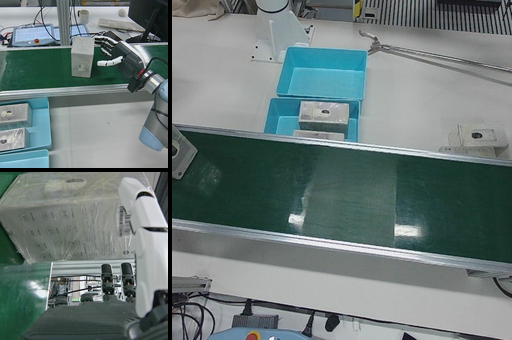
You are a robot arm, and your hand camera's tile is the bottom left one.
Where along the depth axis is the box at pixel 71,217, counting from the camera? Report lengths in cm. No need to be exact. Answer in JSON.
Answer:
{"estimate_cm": 17}
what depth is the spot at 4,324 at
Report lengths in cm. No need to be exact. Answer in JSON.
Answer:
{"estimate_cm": 18}
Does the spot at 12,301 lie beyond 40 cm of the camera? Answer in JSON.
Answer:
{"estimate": false}
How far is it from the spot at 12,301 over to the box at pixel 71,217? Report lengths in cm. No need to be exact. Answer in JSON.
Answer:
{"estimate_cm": 12}
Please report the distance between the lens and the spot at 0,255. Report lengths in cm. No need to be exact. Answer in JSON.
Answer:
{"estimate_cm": 17}
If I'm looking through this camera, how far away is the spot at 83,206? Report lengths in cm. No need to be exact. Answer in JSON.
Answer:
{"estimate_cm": 16}
